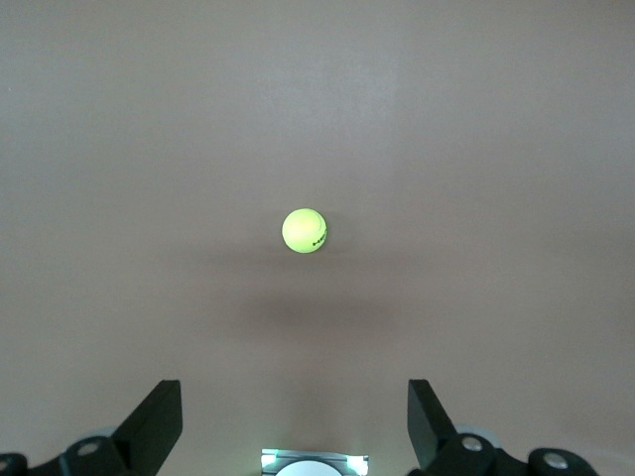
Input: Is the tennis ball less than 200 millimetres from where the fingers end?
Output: No.
